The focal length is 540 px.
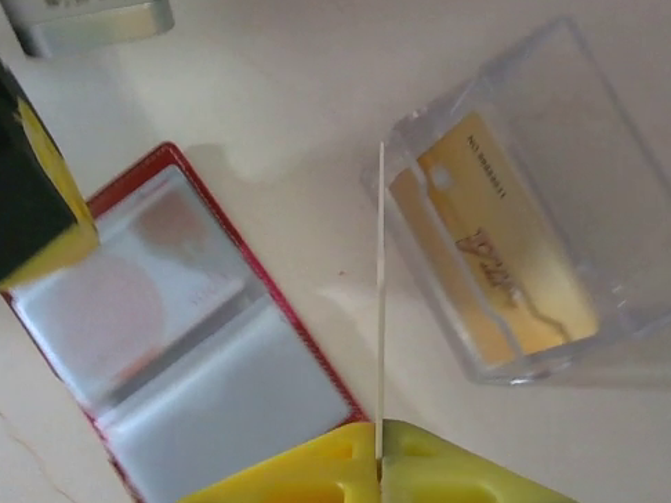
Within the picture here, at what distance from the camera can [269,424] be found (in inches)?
8.95

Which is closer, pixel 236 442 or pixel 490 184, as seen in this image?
pixel 490 184

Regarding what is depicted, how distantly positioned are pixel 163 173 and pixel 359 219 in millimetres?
90

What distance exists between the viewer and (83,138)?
0.258 meters

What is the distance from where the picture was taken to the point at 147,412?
0.235m

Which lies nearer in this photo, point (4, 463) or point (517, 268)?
point (517, 268)

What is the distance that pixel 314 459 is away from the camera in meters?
0.076

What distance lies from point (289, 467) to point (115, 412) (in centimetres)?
19.0

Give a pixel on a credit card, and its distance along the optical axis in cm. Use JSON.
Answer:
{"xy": [529, 288], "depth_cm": 18.9}

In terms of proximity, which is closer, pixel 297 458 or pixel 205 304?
pixel 297 458

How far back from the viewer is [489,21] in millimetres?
236

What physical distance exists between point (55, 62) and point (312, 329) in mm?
174

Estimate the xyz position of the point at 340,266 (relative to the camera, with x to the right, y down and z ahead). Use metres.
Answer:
(0.002, 0.006, 0.237)

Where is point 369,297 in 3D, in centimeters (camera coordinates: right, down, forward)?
(1.5, 2.0, 23.4)

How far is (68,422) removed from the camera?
0.819 feet

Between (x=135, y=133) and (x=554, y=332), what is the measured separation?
0.654ft

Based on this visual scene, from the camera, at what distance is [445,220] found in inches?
8.33

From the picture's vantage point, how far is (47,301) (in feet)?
0.808
